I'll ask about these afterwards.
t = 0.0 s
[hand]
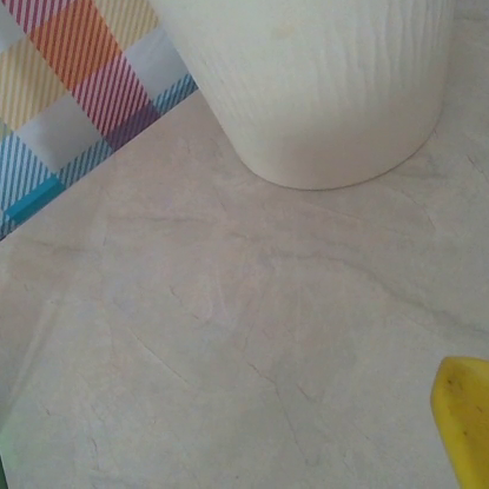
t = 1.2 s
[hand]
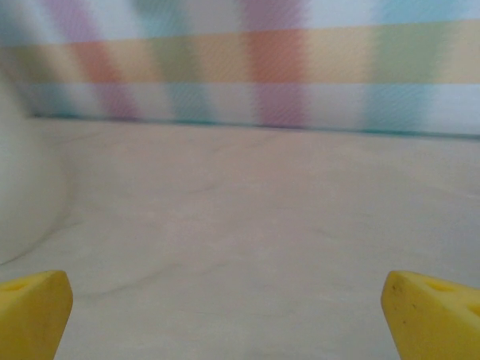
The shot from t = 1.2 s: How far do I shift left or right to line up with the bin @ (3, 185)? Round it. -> Something like 29 centimetres to the left.
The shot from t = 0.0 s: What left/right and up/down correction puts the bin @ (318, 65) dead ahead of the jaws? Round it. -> Correction is 8 centimetres to the right and 2 centimetres up.
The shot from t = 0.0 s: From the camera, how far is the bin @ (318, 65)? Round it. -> 32 centimetres.
